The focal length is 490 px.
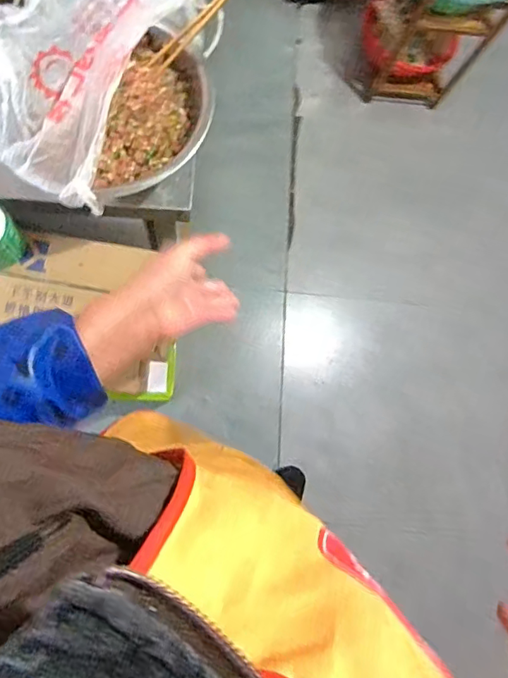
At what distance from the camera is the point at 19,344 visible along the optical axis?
37.9cm

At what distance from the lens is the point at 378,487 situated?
59.02 inches

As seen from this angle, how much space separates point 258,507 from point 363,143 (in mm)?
1600

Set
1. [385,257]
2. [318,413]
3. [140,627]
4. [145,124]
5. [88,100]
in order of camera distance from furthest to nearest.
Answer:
[385,257] > [318,413] > [145,124] > [88,100] > [140,627]

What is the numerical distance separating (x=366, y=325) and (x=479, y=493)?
51.8cm

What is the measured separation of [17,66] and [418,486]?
142.6cm

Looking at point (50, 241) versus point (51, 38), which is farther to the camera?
point (50, 241)

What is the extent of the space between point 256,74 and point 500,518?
4.845ft

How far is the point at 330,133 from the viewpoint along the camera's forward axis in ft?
5.313

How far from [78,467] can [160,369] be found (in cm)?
98.2

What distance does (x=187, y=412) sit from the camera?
4.388ft

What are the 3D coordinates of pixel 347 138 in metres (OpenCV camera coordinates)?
(0.308, -0.678, 1.634)

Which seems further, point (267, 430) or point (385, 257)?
point (385, 257)

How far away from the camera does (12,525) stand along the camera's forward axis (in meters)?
0.188

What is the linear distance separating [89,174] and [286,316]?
0.966m

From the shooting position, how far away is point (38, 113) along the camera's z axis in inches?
21.21

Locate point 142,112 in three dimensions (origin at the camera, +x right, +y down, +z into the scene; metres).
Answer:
(-0.150, -0.304, 0.613)

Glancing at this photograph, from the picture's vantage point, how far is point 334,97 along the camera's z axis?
1550 mm

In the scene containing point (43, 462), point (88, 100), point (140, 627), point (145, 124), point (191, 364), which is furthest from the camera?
point (191, 364)

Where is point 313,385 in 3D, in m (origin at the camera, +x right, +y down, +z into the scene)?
(0.154, 0.118, 1.474)

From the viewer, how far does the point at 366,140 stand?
1639 millimetres

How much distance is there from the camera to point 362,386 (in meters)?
1.529

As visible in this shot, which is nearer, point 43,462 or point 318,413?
point 43,462
